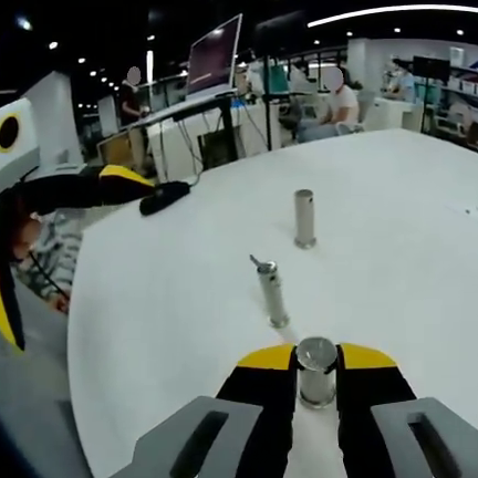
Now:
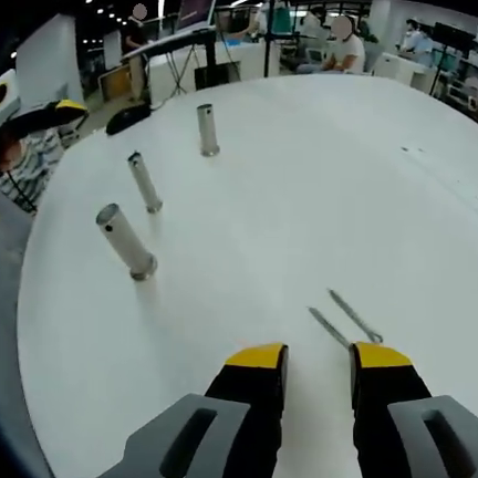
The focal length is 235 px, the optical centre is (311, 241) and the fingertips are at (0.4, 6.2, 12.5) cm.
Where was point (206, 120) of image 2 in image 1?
[306, 209]
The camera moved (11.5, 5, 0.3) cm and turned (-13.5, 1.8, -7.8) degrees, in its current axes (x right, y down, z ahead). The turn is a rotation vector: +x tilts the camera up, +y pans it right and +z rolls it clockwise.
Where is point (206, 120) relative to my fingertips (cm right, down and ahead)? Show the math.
In image 1: (306, 209)
Lens distortion: too large to triangulate
Estimated depth ≈ 22.5 cm
Right of the camera ≈ -12.0 cm
Down from the camera ≈ -13.9 cm
Offset = (right, down, depth) − fingertips = (-12.0, -13.9, 22.5) − (0.4, 6.2, 12.5) = (-12.4, -20.1, 10.0) cm
Between the fingers? no
